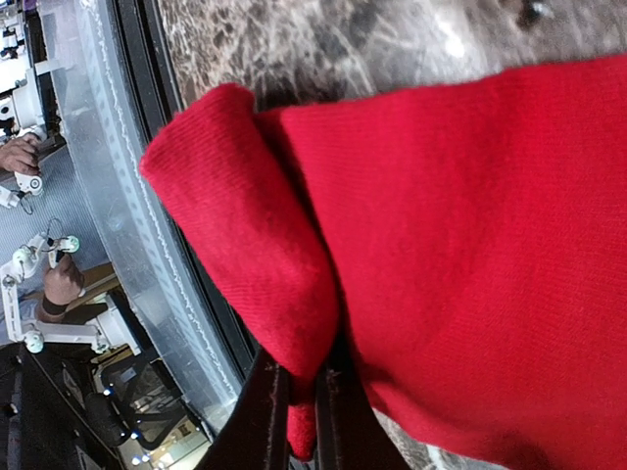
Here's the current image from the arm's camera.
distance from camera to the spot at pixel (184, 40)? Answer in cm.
Roughly 8.5 centimeters
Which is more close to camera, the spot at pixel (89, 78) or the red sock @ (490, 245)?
The red sock @ (490, 245)
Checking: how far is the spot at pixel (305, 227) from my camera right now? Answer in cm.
Roughly 6.4 centimeters
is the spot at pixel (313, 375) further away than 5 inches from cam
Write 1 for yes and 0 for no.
0
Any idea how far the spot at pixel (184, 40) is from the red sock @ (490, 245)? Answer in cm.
Roughly 9.6 centimeters
